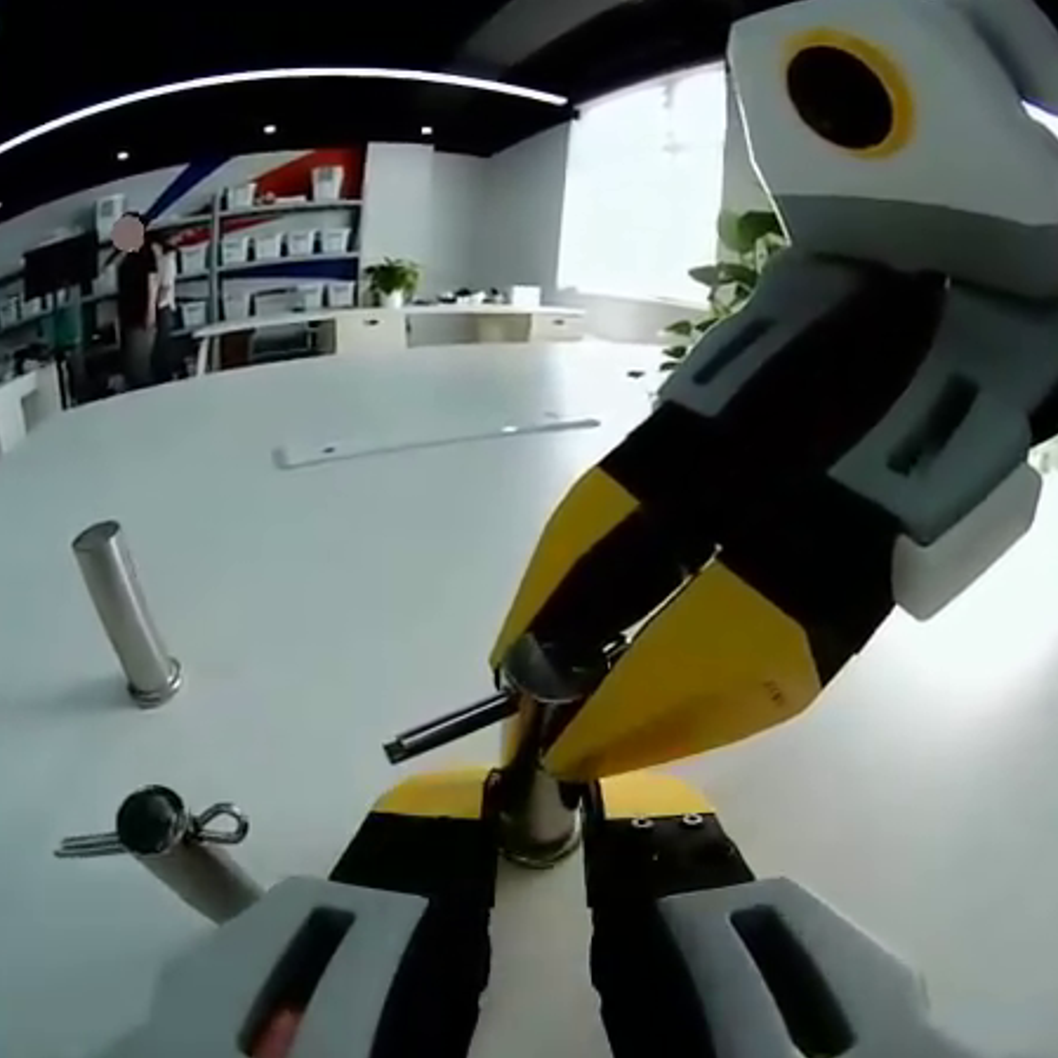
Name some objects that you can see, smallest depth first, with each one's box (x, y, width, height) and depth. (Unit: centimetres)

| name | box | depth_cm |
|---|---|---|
| green potted plant | [662, 210, 125, 160] | 60.7 |
| green potted plant | [365, 257, 54, 49] | 283.4 |
| white storage bin | [179, 243, 28, 33] | 337.4 |
| white storage bin | [219, 236, 31, 30] | 358.0 |
| white storage bin | [252, 231, 33, 31] | 369.7 |
| white storage bin | [311, 165, 33, 38] | 370.4 |
| white storage bin | [320, 226, 31, 28] | 406.0 |
| white storage bin | [299, 285, 26, 26] | 421.1 |
| white storage bin | [325, 283, 31, 26] | 434.5 |

